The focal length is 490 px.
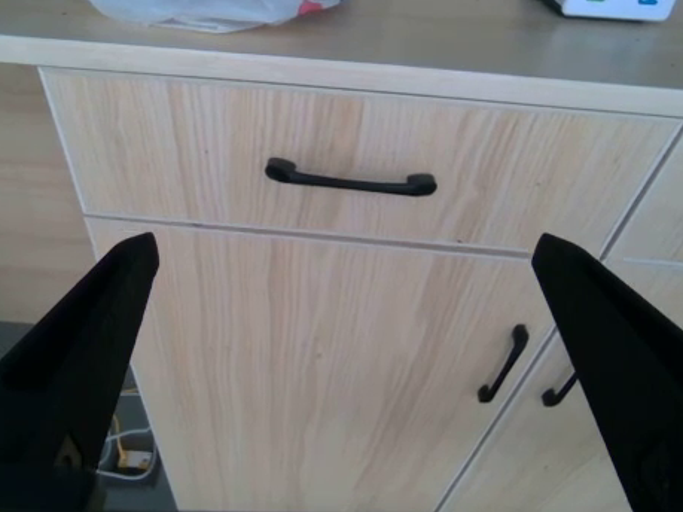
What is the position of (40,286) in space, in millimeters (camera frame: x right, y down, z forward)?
(-736, 75, 1130)

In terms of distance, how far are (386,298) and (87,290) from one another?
0.40 m

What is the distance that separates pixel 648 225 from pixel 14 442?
0.46m

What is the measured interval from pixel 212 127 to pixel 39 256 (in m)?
0.93

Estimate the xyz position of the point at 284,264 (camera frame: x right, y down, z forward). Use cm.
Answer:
(-5.3, 0.9, 44.7)

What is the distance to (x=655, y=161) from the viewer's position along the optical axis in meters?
0.37

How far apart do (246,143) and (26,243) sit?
3.023ft

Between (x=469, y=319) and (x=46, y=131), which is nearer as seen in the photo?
(x=469, y=319)

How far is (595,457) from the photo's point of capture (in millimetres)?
701

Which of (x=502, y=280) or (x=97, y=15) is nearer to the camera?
(x=97, y=15)

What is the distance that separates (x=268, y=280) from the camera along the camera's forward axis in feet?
1.52

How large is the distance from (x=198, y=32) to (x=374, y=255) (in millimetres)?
228

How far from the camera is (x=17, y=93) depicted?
79.0 centimetres

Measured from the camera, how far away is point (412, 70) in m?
0.32

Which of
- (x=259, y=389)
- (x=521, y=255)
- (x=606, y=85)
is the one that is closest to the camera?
(x=606, y=85)

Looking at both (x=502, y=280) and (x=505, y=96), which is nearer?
(x=505, y=96)

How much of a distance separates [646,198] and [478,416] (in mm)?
343

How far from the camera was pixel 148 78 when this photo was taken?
32.8cm

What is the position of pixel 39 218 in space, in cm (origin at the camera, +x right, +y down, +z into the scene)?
(-63.8, -8.0, 97.7)

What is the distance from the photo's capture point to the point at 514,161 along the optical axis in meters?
0.37

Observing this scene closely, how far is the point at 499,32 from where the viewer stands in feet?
1.27

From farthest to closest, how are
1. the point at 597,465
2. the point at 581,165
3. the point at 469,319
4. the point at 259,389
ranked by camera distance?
the point at 597,465 → the point at 259,389 → the point at 469,319 → the point at 581,165

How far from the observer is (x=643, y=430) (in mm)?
88
